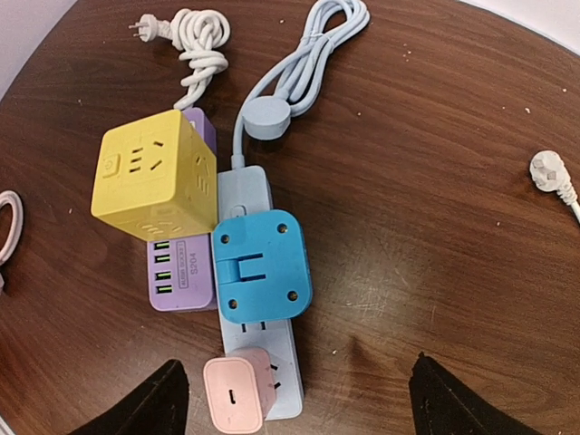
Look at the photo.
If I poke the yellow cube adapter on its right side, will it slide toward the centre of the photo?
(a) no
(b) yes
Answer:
a
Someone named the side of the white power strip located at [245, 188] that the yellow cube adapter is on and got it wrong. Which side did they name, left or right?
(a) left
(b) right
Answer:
b
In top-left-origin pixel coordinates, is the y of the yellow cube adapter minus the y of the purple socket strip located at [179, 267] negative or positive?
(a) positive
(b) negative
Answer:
b
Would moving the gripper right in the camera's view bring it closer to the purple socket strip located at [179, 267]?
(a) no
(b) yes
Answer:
a
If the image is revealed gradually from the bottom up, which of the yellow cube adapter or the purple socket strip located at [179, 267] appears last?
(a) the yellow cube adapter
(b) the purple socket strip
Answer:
a
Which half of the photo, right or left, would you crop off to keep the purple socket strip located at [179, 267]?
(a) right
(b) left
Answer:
a
